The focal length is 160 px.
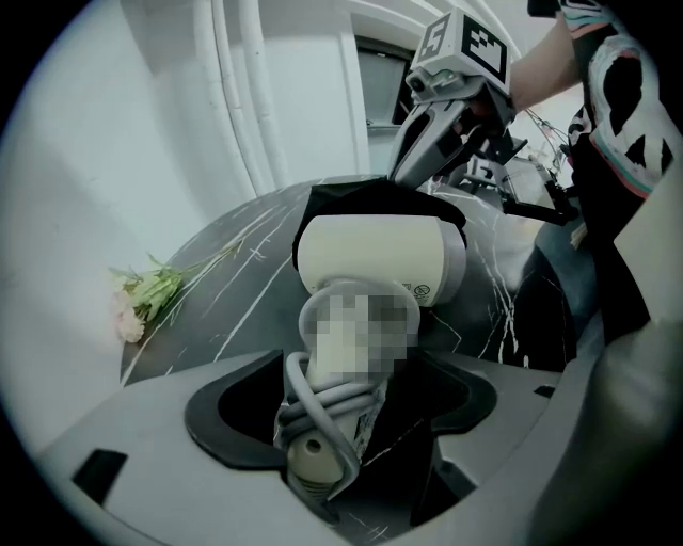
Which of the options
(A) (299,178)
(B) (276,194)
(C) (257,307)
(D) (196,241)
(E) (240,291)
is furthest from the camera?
(A) (299,178)

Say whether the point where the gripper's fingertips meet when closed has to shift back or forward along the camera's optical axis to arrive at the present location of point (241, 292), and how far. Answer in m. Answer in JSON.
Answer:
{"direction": "forward", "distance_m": 0.070}

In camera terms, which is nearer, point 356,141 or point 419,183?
point 419,183

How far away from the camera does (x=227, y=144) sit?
0.464 metres

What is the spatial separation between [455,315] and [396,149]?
17.8cm

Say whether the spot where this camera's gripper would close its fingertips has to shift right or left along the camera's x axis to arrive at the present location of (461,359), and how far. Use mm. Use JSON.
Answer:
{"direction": "right", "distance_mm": 42}

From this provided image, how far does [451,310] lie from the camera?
0.125 metres

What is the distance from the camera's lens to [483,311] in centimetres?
11.7

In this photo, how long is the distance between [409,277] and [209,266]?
0.311m

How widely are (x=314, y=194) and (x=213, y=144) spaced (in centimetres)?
58.4

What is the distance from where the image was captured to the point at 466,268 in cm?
15.6

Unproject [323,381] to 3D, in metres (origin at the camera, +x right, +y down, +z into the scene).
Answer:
(-0.009, 0.049, 0.064)

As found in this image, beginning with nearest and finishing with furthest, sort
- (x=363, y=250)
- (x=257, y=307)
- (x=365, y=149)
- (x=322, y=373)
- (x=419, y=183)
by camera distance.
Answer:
(x=322, y=373) < (x=363, y=250) < (x=419, y=183) < (x=257, y=307) < (x=365, y=149)

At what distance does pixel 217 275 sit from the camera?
8.42 inches

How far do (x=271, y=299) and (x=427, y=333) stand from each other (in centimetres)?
15.6

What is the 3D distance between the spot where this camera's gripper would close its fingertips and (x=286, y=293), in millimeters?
97

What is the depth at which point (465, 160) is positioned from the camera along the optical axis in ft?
0.443

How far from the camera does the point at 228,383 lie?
0.040 m

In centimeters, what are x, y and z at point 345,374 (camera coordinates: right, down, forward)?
(0.1, 4.6, 6.5)

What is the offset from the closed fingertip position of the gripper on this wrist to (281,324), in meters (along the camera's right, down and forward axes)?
(-0.067, -0.004, 0.033)

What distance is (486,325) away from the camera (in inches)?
4.24

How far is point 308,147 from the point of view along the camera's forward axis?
747 millimetres

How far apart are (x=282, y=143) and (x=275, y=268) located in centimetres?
71.6

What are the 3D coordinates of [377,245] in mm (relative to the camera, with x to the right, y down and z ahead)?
(21, -17, 99)

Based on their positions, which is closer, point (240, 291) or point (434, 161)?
point (434, 161)

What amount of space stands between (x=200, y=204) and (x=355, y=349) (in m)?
1.027

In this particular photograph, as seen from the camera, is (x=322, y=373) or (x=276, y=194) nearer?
(x=322, y=373)
